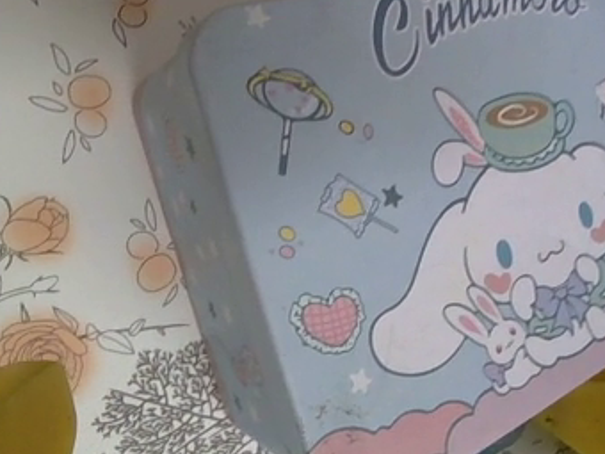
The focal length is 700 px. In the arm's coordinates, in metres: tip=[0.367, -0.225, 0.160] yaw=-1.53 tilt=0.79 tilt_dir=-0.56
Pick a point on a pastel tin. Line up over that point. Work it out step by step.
Pastel tin: at (436, 182)
Where the gripper would land: (131, 316)
Gap right in the picture ≈ 0.062 m
Gap up in the picture ≈ 0.038 m
Picture right, in the arm's axes = (cos(yaw), sin(yaw)) = (cos(-1.53), sin(-1.53)) = (0.041, -0.999)
Picture up, in the arm's axes = (-sin(yaw), cos(yaw)) = (0.999, 0.041)
Move = gap right × picture right + gap up × picture up = 0.062 × (0.041, -0.999) + 0.038 × (0.999, 0.041) = (0.041, -0.060) m
New position = tip + move = (0.367, -0.225) + (0.041, -0.060) = (0.408, -0.285) m
Distance to move = √(0.041² + (-0.060)²) = 0.073 m
Lined up already (within 0.02 m)? 0.073 ≥ 0.02, so no
